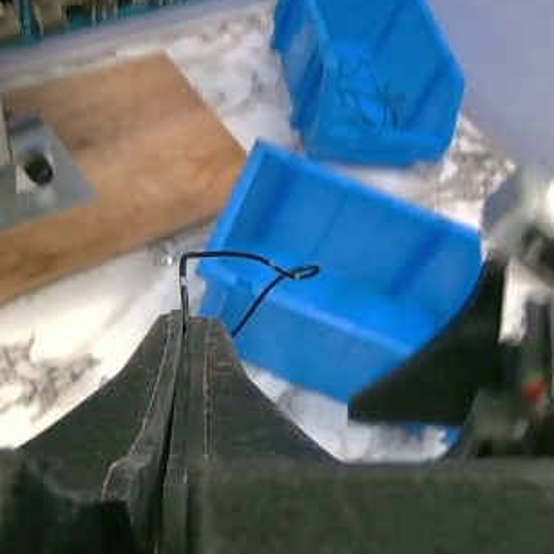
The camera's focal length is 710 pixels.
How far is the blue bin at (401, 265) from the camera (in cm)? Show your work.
Physical size ≈ 17.2 cm
Edge pixels: (291, 380), (373, 189)
Apparent size = √((373 − 291)² + (380 − 189)²) = 208 px
Distance = focal length × physical size / apparent size = 710 × 17.2 / 208 = 58.7 cm
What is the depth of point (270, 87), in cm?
81.9
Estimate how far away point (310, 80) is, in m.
0.729
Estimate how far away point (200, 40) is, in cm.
84.4
